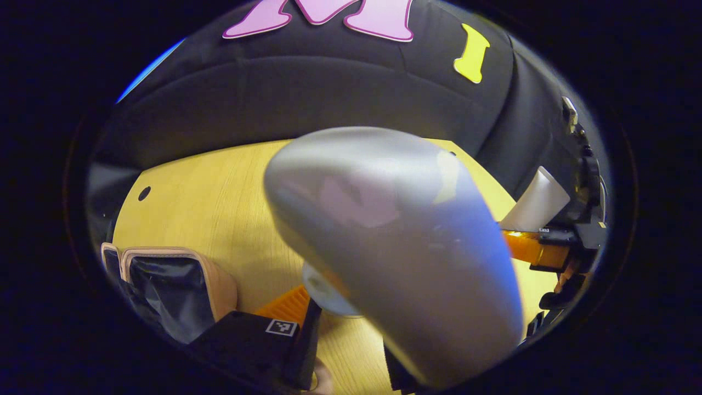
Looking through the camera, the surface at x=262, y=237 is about 22.7 cm away.
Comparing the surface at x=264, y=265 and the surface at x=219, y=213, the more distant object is the surface at x=219, y=213.
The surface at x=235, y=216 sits 24.1 cm from the camera.
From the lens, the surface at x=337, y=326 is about 15.6 cm away.
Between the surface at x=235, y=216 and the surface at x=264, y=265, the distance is 11.0 cm.
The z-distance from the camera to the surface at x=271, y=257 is 21.0 cm.
